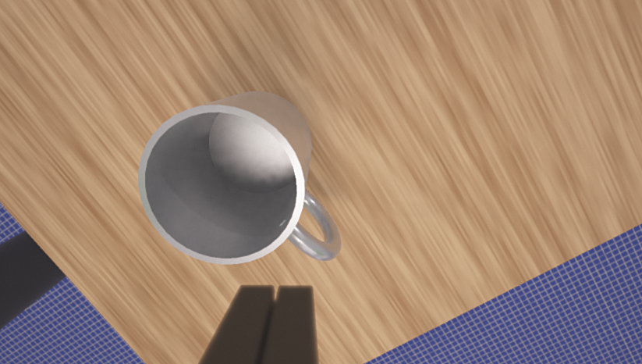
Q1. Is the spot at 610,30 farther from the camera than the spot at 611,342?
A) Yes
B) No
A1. B) No

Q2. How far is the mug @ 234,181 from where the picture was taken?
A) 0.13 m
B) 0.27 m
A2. B) 0.27 m

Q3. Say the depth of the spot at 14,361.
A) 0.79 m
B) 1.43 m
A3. B) 1.43 m

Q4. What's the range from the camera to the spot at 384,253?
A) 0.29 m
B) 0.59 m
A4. A) 0.29 m

